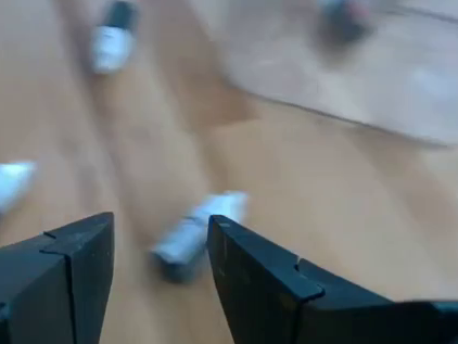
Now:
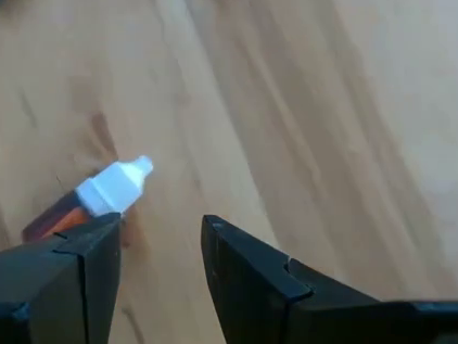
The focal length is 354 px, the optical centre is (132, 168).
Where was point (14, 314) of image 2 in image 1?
on the gripper
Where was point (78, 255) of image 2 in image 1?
on the gripper
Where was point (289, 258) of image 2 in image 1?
on the gripper
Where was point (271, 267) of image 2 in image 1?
on the gripper
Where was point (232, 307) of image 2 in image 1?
on the gripper
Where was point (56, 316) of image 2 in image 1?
on the gripper
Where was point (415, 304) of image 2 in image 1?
on the gripper
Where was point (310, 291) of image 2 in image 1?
on the gripper
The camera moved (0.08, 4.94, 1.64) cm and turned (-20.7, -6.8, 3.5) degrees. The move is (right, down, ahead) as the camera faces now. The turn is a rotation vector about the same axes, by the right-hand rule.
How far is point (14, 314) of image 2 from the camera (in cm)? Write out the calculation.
In image 1: it moves with the camera, so can't triangulate
Depth by eye ~ 3.5 cm
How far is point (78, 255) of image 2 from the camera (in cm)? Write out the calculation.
In image 1: it moves with the camera, so can't triangulate
Depth by eye ~ 7.1 cm
